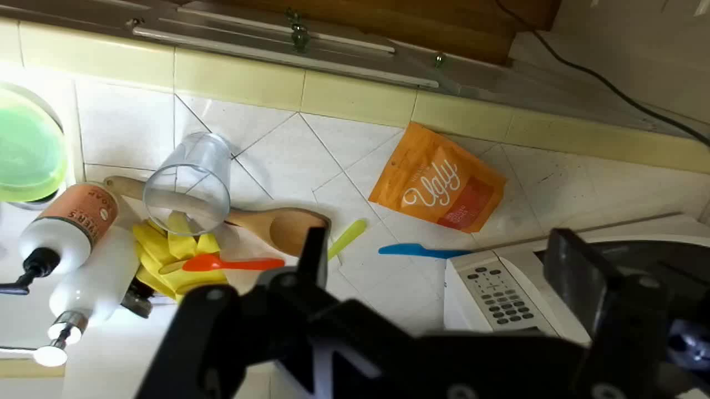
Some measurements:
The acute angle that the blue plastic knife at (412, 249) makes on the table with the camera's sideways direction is 10°.
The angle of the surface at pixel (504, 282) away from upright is 0°.
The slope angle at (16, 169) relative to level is 1°.
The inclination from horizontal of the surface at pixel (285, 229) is 27°.
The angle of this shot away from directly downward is 30°.
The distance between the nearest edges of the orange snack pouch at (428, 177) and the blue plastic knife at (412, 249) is 6.3 cm.
